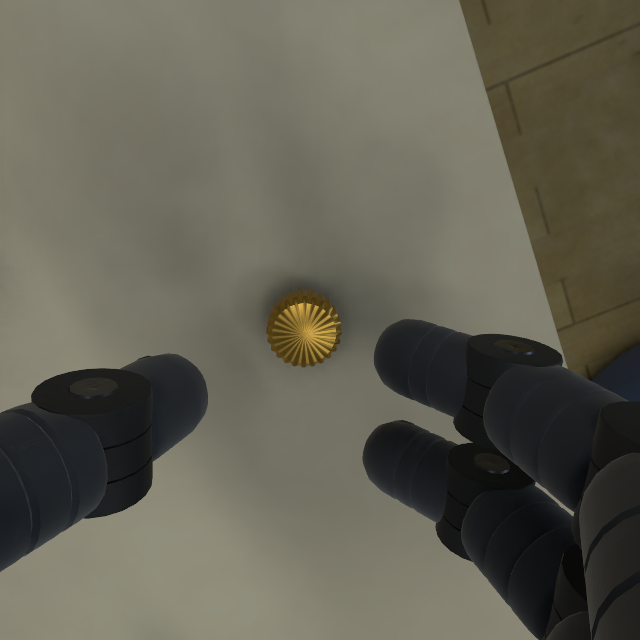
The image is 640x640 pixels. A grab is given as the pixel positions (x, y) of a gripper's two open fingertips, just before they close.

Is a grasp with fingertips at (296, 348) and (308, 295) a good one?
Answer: No

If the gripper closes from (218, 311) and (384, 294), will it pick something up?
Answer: Yes

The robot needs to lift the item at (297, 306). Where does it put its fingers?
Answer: [[241, 327], [365, 320]]

